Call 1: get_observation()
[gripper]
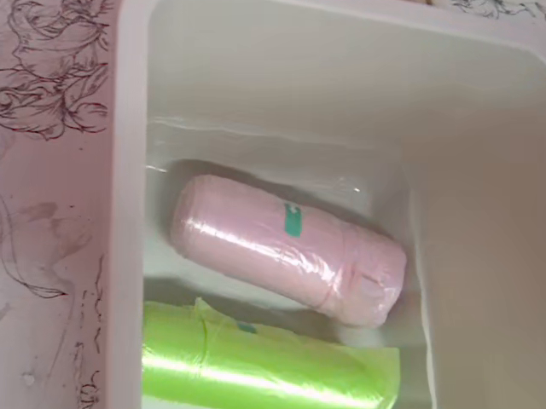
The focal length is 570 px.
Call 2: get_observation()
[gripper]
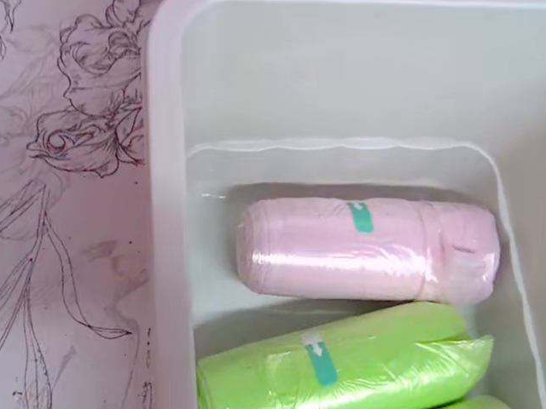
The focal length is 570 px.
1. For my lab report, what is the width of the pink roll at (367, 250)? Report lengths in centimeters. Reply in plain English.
I'd estimate 5 cm.
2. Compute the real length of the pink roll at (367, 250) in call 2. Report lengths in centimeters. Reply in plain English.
Around 14 cm, longest side.
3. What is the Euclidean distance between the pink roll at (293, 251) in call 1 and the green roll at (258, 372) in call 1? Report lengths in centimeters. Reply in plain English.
The distance is about 7 cm.
